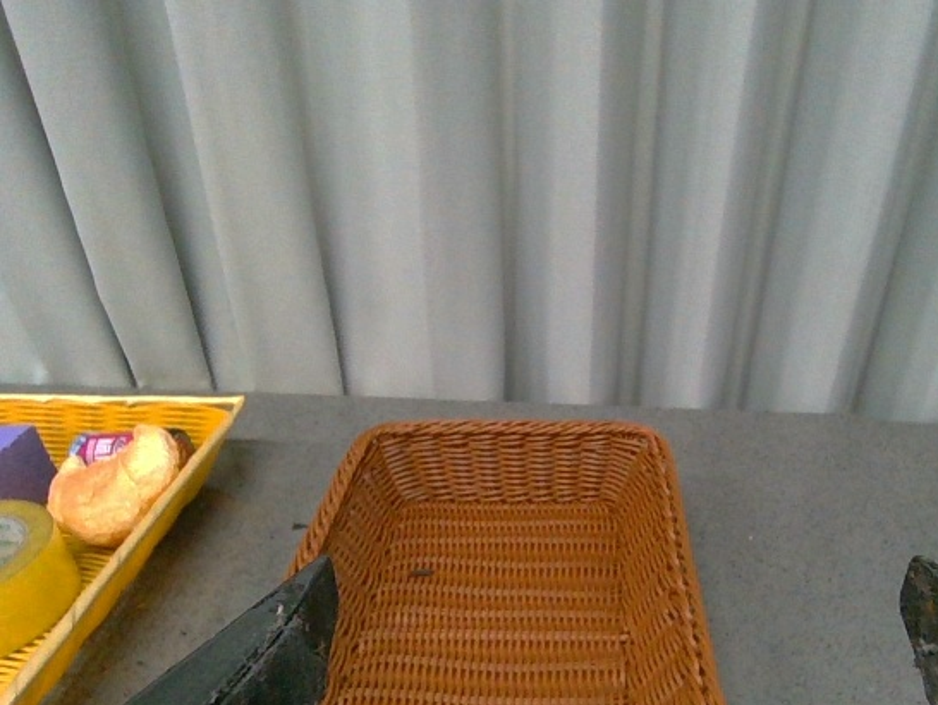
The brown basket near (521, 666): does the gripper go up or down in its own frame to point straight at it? down
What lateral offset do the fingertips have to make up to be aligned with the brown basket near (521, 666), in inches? 1.0 to the left
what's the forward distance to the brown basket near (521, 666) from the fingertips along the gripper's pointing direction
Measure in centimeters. 21.0
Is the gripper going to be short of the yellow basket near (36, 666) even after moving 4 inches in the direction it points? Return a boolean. True
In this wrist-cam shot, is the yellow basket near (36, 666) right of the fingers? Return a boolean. False
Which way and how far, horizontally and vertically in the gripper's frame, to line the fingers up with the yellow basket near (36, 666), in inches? 11.1 to the left, 8.8 down
